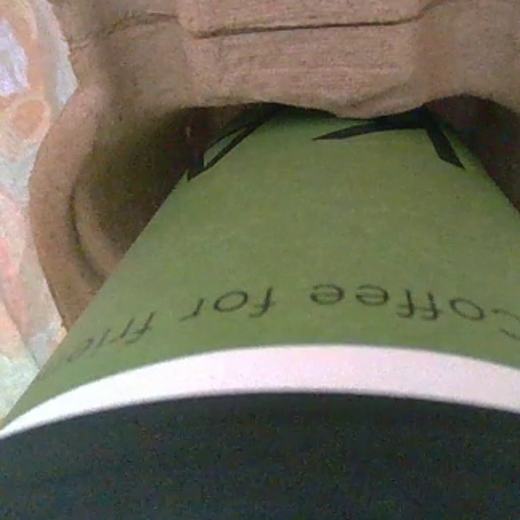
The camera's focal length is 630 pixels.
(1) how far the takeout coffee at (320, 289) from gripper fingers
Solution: 1.5 inches.
